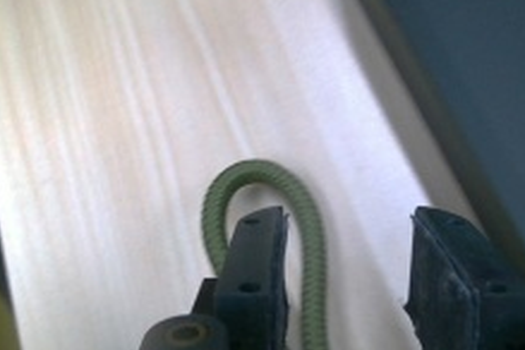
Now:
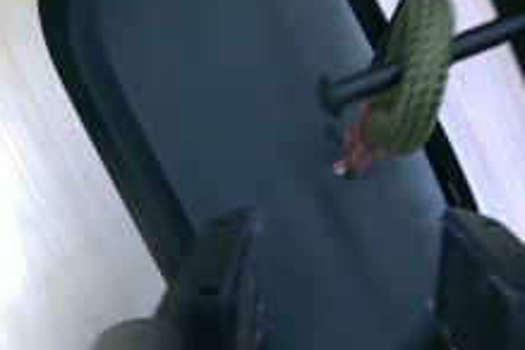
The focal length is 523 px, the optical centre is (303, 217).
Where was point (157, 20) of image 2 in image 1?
out of view
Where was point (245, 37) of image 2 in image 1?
out of view
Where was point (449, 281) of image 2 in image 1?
on the gripper
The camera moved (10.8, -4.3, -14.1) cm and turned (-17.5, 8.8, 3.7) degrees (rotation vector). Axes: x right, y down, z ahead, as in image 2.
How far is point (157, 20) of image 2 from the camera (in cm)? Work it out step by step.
Match in image 1: out of view, so can't triangulate
Depth ≈ 27.9 cm
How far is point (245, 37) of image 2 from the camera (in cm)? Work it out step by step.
Match in image 1: out of view, so can't triangulate
Depth ≈ 27.9 cm
